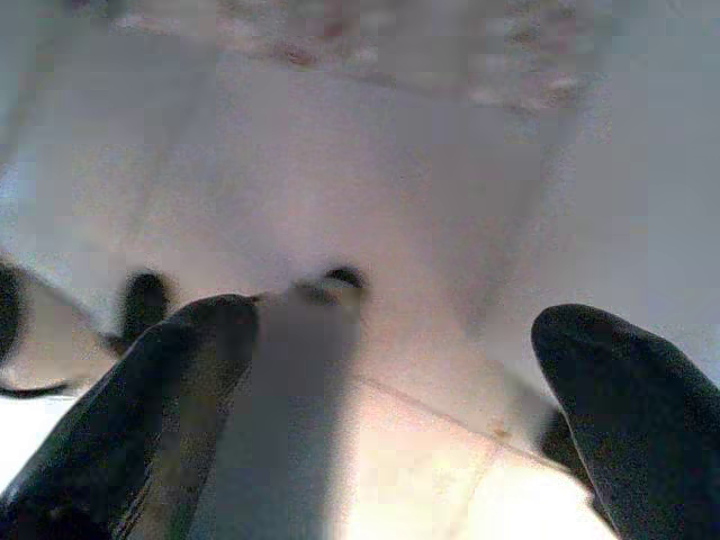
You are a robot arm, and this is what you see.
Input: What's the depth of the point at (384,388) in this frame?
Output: 63.1 centimetres
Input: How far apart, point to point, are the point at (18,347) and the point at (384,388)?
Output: 43.9 centimetres
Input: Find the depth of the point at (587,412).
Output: 8.3 centimetres
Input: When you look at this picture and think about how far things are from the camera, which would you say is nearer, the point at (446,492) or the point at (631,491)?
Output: The point at (631,491)
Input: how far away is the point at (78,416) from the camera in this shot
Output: 6.2 centimetres
